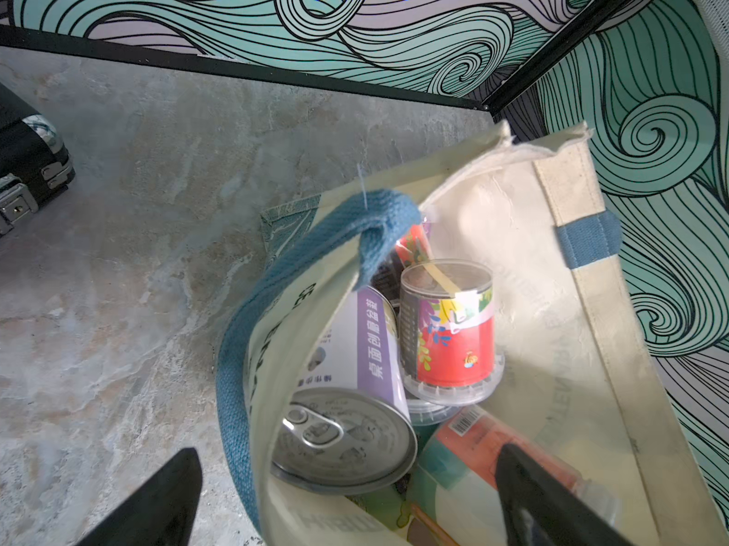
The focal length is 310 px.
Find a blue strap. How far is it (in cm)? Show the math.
Position in the image: (591, 235)
Endpoints: (584, 217), (598, 259)
Span in pixels = √((598 - 584)² + (259 - 217)²) = 44 px
Real span ≈ 3.9 cm
Depth = focal length × real span / span in pixels = 310 × 3.9 / 44 = 27.5 cm
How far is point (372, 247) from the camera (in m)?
0.098
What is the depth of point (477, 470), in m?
0.177
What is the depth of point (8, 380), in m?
0.201
